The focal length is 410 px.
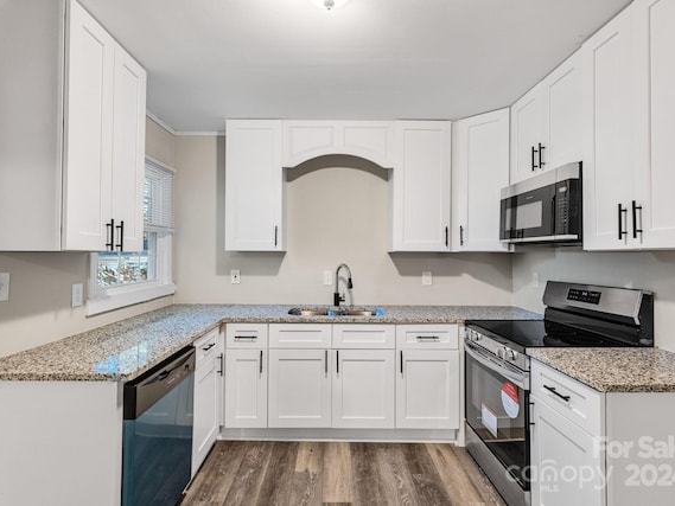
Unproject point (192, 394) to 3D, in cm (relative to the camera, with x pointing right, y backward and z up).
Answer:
(-79, -222, -77)

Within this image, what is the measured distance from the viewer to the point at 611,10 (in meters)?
1.77

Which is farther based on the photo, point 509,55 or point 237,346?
point 237,346

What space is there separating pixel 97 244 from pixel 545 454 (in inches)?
88.1

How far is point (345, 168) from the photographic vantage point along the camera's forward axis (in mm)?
3532

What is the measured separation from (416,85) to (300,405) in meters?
2.27

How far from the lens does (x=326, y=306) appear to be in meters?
3.46

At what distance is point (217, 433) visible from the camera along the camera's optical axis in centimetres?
284

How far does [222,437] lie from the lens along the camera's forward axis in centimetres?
290

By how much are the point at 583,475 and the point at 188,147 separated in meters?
3.48

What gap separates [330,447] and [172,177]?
2.52 metres

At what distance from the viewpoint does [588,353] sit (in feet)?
6.07

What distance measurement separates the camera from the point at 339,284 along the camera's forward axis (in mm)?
3522

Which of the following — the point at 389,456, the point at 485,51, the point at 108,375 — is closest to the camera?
the point at 108,375

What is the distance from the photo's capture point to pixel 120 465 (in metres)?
1.51

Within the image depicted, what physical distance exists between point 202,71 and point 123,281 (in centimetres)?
155

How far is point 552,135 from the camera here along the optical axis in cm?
238

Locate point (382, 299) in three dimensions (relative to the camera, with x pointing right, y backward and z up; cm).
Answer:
(39, -352, -40)

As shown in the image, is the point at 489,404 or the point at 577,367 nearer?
the point at 577,367

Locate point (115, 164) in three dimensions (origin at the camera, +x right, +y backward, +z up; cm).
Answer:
(-110, -202, 44)

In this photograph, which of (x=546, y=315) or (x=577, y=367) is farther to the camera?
(x=546, y=315)

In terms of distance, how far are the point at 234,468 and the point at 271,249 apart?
154 centimetres

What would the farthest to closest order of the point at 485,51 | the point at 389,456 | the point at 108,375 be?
1. the point at 389,456
2. the point at 485,51
3. the point at 108,375
